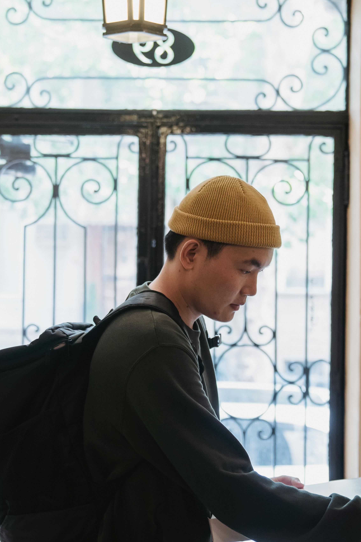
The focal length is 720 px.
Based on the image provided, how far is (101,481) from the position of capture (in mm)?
1339

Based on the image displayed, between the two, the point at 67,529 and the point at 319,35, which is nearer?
the point at 67,529

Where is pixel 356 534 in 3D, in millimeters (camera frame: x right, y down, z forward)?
(294, 440, 1228)

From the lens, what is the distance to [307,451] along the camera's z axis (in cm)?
294

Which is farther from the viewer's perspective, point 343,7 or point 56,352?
point 343,7

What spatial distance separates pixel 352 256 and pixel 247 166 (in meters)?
0.54

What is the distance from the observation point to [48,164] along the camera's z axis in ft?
9.40

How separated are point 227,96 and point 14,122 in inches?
33.9

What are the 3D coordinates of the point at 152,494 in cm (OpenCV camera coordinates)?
(-5, 41, 131)

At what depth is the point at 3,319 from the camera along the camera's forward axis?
2.90m

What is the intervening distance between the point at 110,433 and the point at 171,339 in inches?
8.3

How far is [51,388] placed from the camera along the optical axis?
1.33 meters

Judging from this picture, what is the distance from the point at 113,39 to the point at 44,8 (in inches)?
31.2

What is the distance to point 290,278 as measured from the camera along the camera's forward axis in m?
2.92

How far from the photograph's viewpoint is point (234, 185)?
1.40 m

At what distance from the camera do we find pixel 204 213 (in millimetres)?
1392

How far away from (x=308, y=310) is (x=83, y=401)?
1.73 m

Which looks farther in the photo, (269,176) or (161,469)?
(269,176)

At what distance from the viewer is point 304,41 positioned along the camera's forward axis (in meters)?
2.86

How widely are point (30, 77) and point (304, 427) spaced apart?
179 cm

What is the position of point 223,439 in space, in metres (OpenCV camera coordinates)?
(0.07, 0.29, 1.25)
